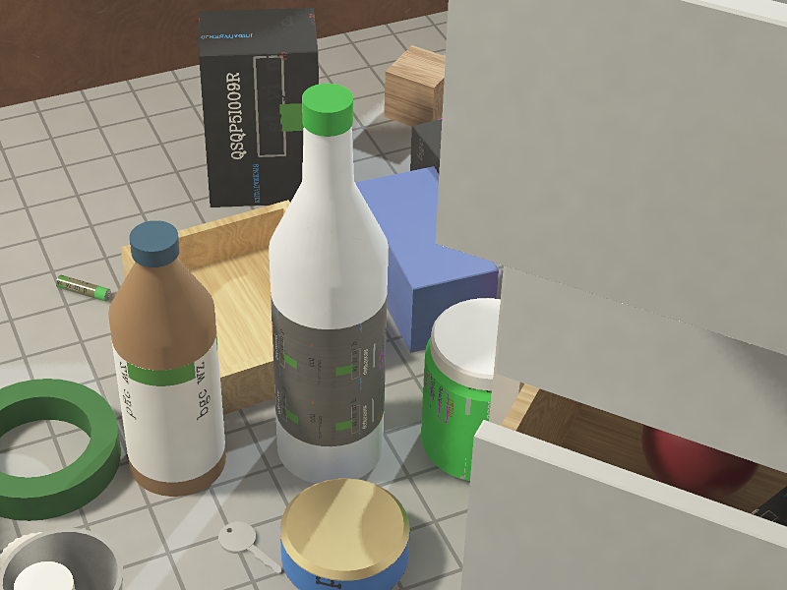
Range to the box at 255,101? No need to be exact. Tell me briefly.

Estimated at 48 inches.

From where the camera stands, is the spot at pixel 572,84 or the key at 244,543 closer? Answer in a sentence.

Pretty sure it's the spot at pixel 572,84.

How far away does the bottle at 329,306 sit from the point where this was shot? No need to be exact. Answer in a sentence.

That's 38 inches.

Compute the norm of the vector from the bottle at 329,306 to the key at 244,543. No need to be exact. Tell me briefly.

7 inches

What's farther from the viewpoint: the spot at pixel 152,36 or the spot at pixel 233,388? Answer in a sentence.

My answer is the spot at pixel 152,36.

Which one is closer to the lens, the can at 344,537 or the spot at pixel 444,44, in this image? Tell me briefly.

Closer: the can at 344,537

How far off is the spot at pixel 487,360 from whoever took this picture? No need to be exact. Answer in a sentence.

I'd say 40 inches.

